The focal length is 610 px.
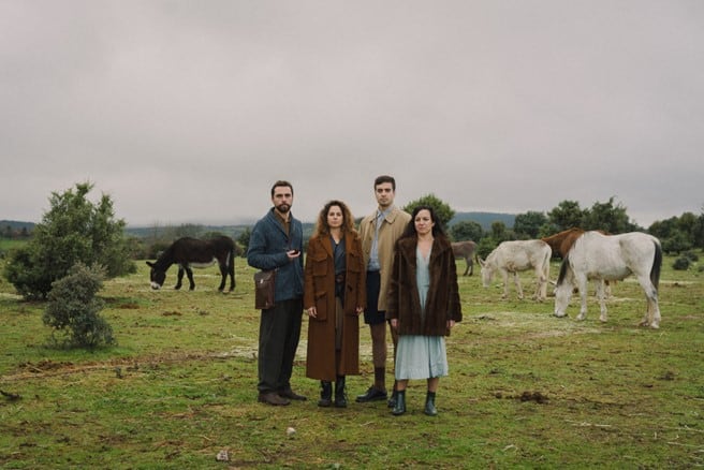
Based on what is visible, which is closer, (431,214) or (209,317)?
(431,214)

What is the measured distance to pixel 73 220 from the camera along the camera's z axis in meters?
18.3

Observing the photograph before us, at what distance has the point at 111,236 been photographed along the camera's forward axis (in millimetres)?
19109

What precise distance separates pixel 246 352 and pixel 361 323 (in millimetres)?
5274

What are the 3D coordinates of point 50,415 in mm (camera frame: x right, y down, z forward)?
(-3155, 1895, 6367)

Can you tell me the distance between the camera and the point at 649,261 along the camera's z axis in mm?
14266

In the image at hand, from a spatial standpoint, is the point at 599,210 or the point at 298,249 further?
the point at 599,210

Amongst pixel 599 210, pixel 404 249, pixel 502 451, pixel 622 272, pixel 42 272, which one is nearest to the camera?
pixel 502 451

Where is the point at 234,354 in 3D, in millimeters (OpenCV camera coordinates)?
(-1986, 2022, 10266)

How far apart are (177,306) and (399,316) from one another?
39.7 feet

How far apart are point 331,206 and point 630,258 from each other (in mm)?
10258

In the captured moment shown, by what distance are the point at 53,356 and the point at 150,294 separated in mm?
11551

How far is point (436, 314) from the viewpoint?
653 centimetres

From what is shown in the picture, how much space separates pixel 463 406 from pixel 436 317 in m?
1.36

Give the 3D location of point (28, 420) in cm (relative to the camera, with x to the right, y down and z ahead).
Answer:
(-329, 188, 618)

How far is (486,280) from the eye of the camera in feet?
80.9

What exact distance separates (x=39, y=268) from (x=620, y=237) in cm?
1606

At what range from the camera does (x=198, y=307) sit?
17219 millimetres

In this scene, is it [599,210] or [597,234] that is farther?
[599,210]

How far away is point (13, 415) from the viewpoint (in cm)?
630

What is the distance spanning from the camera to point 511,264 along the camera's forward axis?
70.1ft

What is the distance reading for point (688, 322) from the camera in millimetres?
14820

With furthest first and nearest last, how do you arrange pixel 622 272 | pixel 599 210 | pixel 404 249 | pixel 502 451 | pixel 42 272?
pixel 599 210
pixel 42 272
pixel 622 272
pixel 404 249
pixel 502 451
